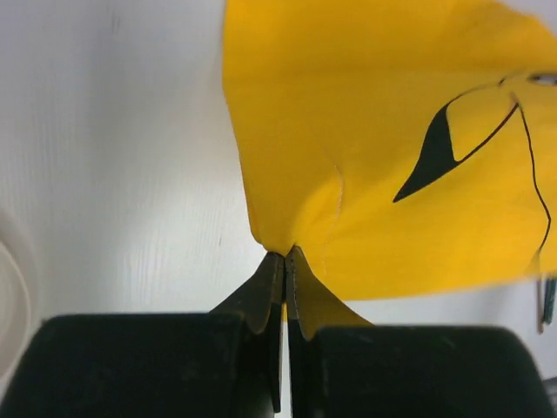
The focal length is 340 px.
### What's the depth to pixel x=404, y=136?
About 32.0cm

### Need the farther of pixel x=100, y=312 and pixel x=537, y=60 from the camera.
Pixel x=537, y=60

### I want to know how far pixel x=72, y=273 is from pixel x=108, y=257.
About 3.0cm

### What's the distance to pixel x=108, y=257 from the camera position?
About 29.2cm

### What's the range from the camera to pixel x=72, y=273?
About 28.5cm

